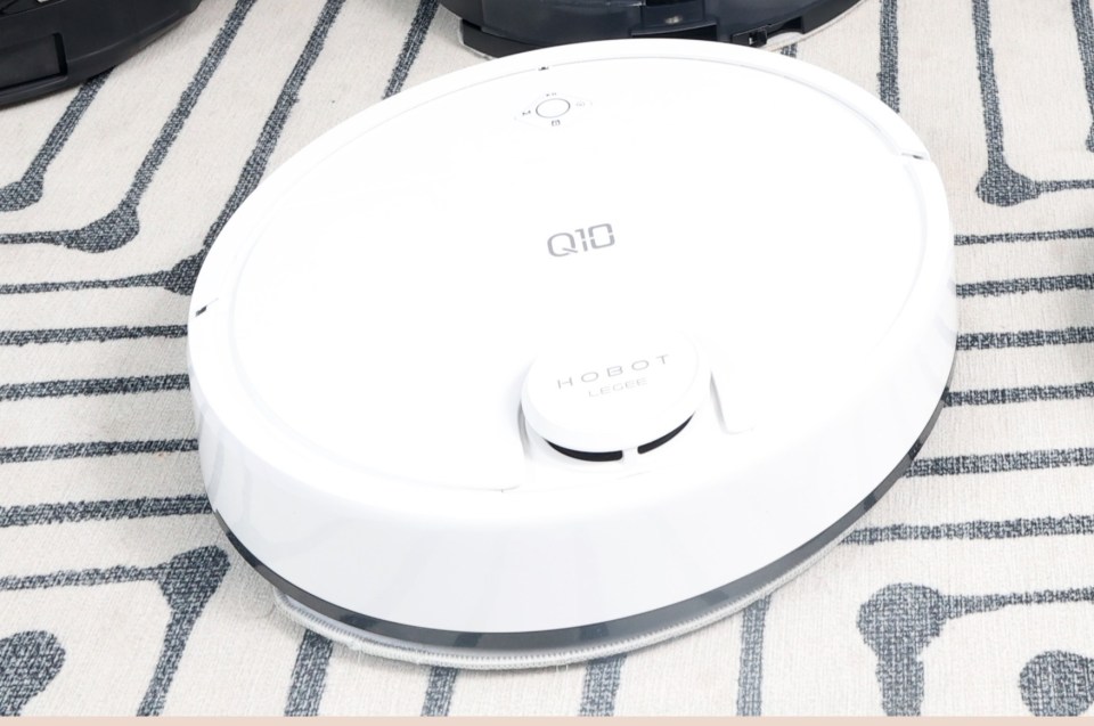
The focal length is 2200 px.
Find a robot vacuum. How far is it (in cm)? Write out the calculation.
Pixel: (571, 348)
Edges: (206, 473), (947, 217)
Apparent size = √((947 − 206)² + (473 − 217)²) = 784 px
Real size ≈ 33.9 cm
Depth = focal length × real size ÷ apparent size = 2200 × 33.9 ÷ 784 = 95.1 cm
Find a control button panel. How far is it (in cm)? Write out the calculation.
Pixel: (554, 111)
Edges: (516, 115), (589, 104)
Apparent size = √((589 − 516)² + (115 − 104)²) = 74 px
Real size ≈ 3.6 cm
Depth = focal length × real size ÷ apparent size = 2200 × 3.6 ÷ 74 = 107.0 cm
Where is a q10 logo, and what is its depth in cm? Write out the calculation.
Pixel: (581, 241)
Edges: (547, 247), (614, 234)
Apparent size = √((614 − 547)² + (247 − 234)²) = 68 px
Real size ≈ 3.1 cm
Depth = focal length × real size ÷ apparent size = 2200 × 3.1 ÷ 68 = 100.3 cm
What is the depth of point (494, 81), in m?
1.125
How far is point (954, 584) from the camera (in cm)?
94.9
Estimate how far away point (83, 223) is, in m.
1.217
